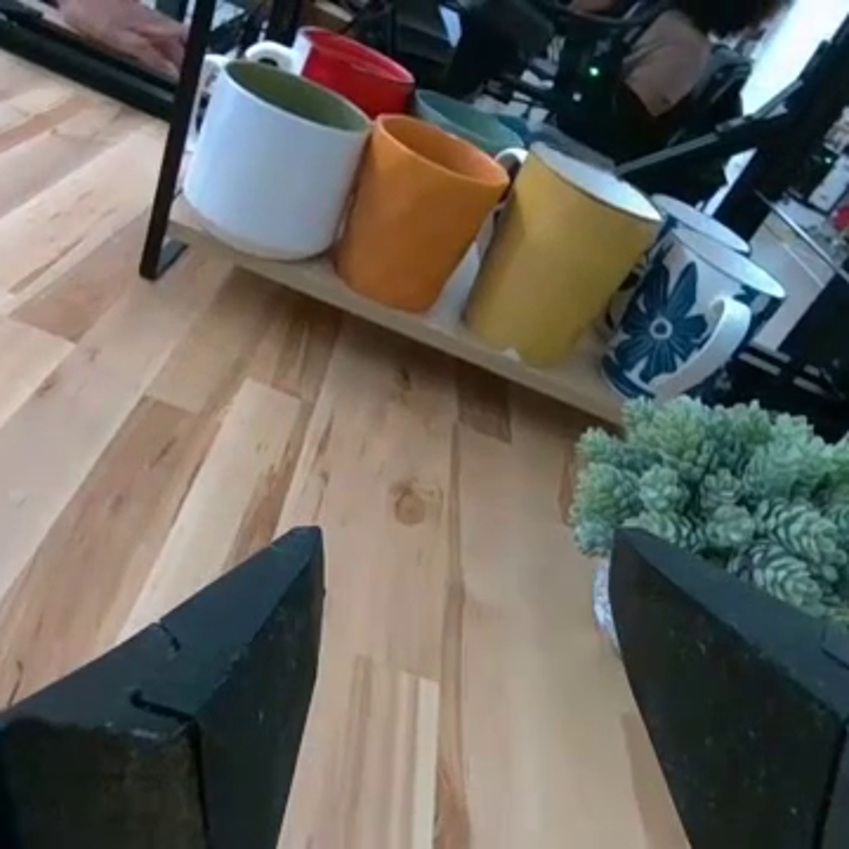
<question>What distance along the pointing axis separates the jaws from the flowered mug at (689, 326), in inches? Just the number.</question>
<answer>15.0</answer>
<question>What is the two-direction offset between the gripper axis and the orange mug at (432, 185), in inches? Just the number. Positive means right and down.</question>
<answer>0.1, -1.5</answer>
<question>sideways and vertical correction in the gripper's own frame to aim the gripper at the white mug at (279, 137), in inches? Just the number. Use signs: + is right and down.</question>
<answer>-3.3, -2.5</answer>
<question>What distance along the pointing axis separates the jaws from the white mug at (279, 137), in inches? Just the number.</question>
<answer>14.2</answer>
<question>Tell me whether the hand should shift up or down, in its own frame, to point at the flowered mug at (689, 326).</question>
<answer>down</answer>
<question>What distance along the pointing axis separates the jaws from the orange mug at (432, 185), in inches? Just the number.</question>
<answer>14.2</answer>
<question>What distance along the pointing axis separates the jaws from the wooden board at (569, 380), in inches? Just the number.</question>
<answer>16.0</answer>
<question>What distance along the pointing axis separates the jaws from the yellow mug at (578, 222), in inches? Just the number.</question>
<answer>14.3</answer>
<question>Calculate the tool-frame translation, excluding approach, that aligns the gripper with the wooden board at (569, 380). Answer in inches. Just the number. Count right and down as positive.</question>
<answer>3.9, 3.5</answer>
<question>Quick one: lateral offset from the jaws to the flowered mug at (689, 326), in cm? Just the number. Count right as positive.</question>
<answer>16.7</answer>
